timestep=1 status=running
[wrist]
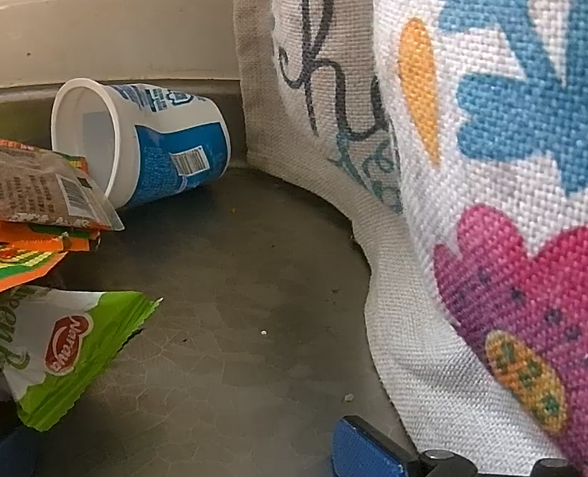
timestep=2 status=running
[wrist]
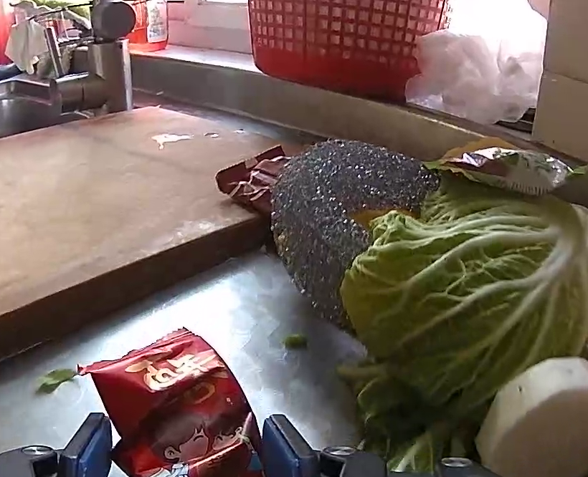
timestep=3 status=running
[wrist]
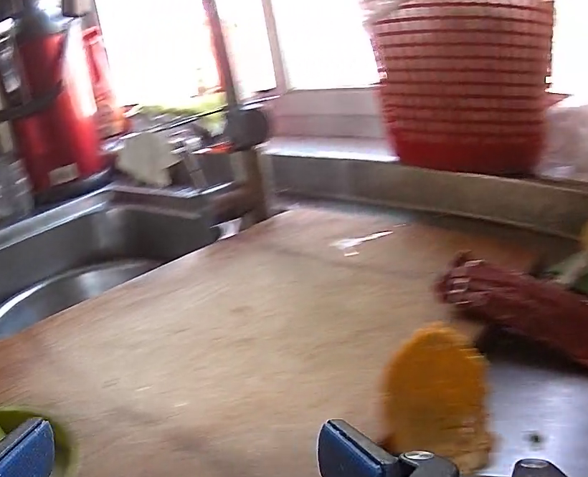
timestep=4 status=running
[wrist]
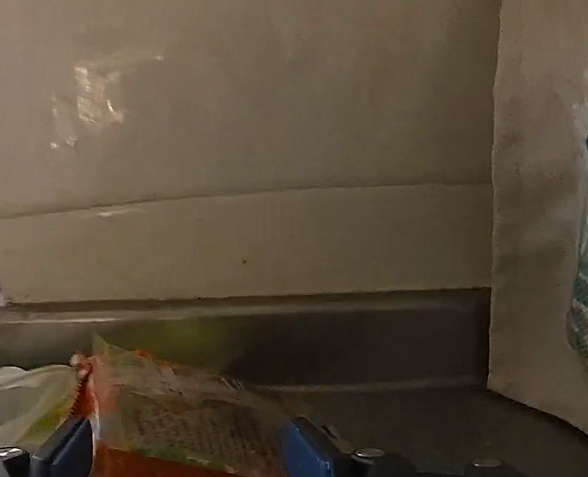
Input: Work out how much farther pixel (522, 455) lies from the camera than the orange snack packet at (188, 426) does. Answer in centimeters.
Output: roughly 5.0 cm
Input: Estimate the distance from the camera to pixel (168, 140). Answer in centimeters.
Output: roughly 27.5 cm
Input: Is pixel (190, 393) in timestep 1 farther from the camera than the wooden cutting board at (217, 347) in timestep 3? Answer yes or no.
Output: no
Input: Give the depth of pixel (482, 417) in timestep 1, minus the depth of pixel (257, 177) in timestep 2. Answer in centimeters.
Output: -18.6 cm
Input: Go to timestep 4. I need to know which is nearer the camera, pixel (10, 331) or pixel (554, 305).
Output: pixel (554, 305)
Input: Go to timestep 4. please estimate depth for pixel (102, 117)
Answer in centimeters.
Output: roughly 27.2 cm
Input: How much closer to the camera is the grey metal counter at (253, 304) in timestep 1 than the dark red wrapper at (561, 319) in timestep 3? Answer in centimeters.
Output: 9.2 cm
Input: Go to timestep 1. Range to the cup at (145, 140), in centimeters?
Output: roughly 23.3 cm
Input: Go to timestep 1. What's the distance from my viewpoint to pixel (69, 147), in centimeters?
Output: roughly 24.3 cm
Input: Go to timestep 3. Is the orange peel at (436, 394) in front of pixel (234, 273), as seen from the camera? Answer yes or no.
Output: yes
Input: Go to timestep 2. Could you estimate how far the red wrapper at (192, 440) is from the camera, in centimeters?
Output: roughly 12.9 cm
